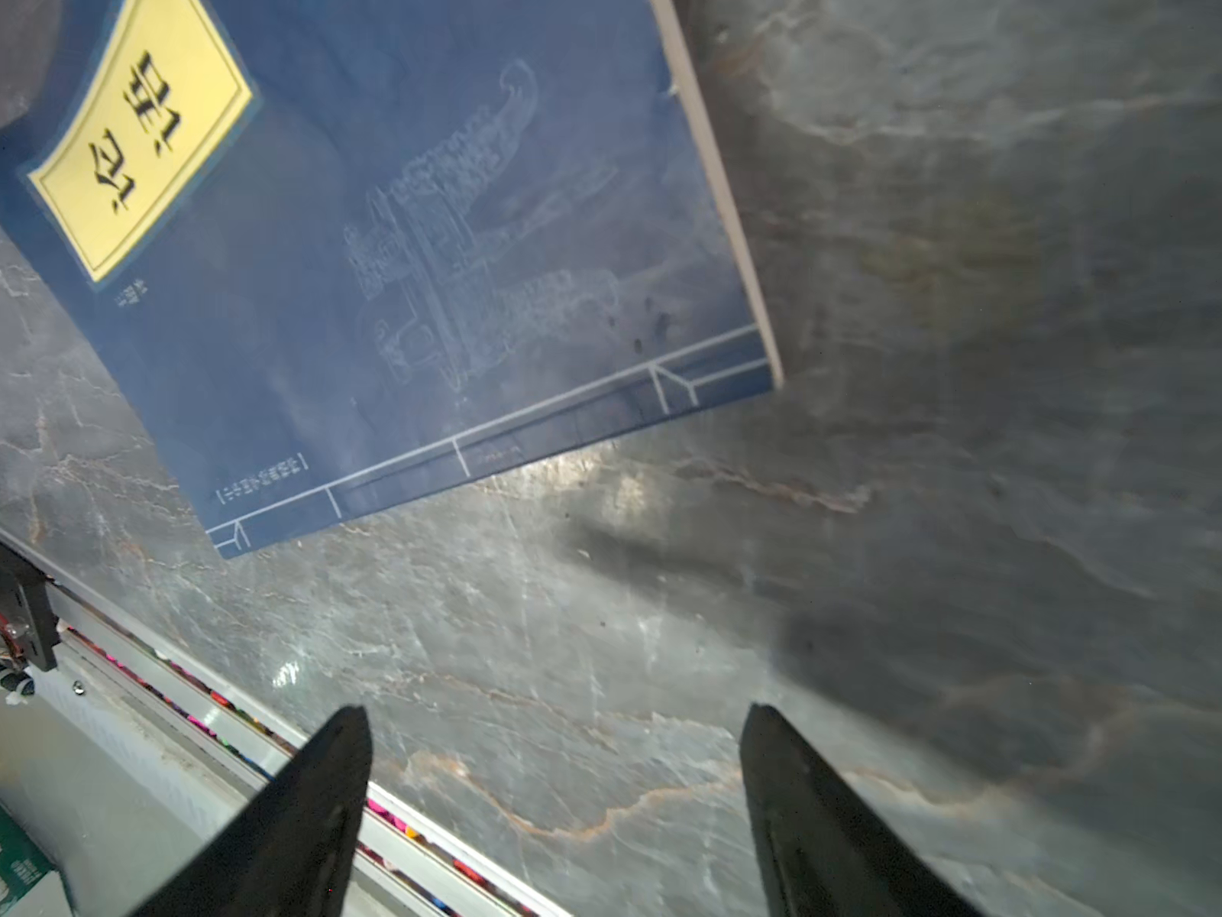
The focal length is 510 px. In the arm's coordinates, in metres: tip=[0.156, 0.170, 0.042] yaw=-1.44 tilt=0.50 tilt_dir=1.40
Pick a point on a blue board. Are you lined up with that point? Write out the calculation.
Blue board: at (431, 284)
Where the gripper would land: (613, 623)
Offset right in the picture ~ -0.037 m
Offset up in the picture ~ 0.072 m
Picture right, in the arm's axes = (cos(yaw), sin(yaw)) = (cos(-1.44), sin(-1.44)) = (0.130, -0.991)
Picture up, in the arm's axes = (-sin(yaw), cos(yaw)) = (0.991, 0.130)
Move = offset right * picture right + offset up * picture up = -0.037 * (0.130, -0.991) + 0.072 * (0.991, 0.130) = (0.067, 0.046) m
New position = tip + move = (0.156, 0.170) + (0.067, 0.046) = (0.223, 0.216) m
Distance to move = sqrt(0.067**2 + 0.046**2) = 0.081 m
Lined up (within 0.02 m)? 0.081 >= 0.02, so no
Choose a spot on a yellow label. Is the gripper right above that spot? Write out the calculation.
Yellow label: at (166, 100)
Where the gripper would land: (613, 623)
Offset right in the picture ~ -0.107 m
Offset up in the picture ~ 0.110 m
Picture right, in the arm's axes = (cos(yaw), sin(yaw)) = (cos(-1.44), sin(-1.44)) = (0.130, -0.991)
Picture up, in the arm's axes = (-sin(yaw), cos(yaw)) = (0.991, 0.130)
Move = offset right * picture right + offset up * picture up = -0.107 * (0.130, -0.991) + 0.110 * (0.991, 0.130) = (0.095, 0.120) m
New position = tip + move = (0.156, 0.170) + (0.095, 0.120) = (0.251, 0.290) m
Distance to move = sqrt(0.095**2 + 0.120**2) = 0.153 m
Lined up (within 0.02 m)? 0.153 >= 0.02, so no
